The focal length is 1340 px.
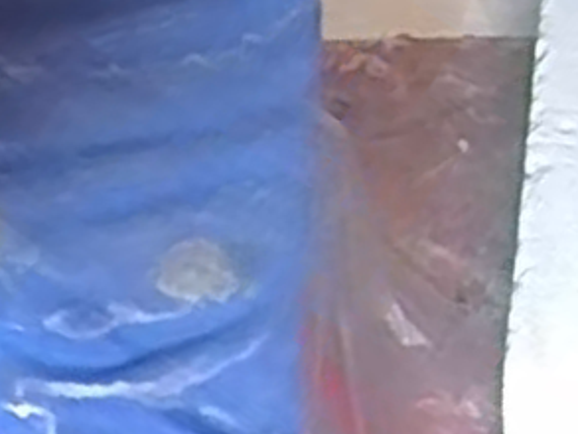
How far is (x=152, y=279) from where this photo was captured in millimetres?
285

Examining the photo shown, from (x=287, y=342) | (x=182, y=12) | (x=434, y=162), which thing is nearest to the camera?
(x=182, y=12)

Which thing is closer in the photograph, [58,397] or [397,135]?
[58,397]

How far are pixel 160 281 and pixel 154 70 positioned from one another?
0.044 meters

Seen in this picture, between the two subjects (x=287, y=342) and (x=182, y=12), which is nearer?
(x=182, y=12)

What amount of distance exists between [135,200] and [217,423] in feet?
0.171

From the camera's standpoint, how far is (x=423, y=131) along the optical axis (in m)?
0.719

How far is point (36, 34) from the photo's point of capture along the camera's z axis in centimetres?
28.3

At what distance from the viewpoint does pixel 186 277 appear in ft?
0.936

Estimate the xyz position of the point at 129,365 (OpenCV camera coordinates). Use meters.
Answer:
(-0.033, 0.031, 0.288)

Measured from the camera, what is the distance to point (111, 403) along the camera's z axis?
28.9 centimetres

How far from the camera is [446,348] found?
1.994 feet

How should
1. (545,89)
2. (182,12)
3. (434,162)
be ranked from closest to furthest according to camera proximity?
(182,12)
(545,89)
(434,162)

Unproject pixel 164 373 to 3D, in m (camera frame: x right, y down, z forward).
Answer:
(-0.026, 0.033, 0.288)

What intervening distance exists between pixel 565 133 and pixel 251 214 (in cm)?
29.5

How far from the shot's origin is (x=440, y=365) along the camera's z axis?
0.601 meters

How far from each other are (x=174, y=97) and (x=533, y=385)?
269mm

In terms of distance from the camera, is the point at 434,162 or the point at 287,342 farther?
the point at 434,162

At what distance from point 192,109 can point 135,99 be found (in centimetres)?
1.2

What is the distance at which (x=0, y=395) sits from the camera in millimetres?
297

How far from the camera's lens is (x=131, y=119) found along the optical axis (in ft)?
0.914

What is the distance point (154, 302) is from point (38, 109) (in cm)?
4.7

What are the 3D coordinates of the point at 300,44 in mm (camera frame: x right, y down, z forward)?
(3, -38, 294)
